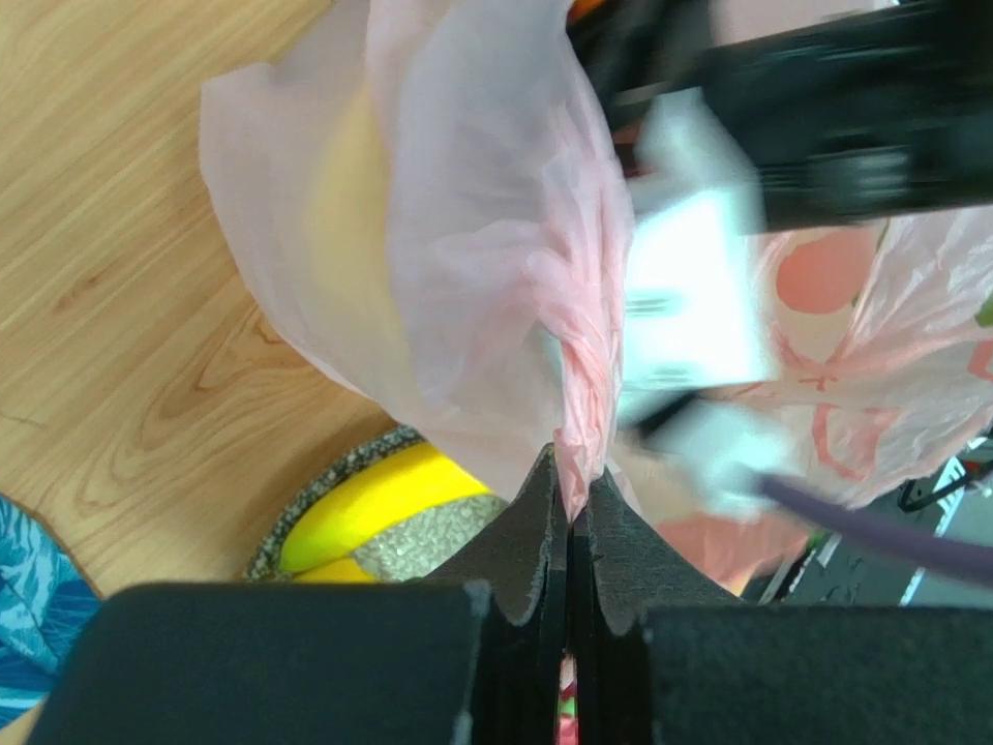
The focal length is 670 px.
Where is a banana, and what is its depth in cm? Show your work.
Pixel: (416, 479)
Edge pixels: (359, 473), (384, 529)
Apparent span = sqrt((384 - 359)^2 + (529 - 473)^2) = 61 px
Physical span: about 3.1 cm
Distance = focal length * physical span / apparent span = 670 * 3.1 / 61 = 34.0 cm
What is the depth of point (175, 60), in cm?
33.3
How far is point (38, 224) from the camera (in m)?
0.308
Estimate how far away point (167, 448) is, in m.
0.332
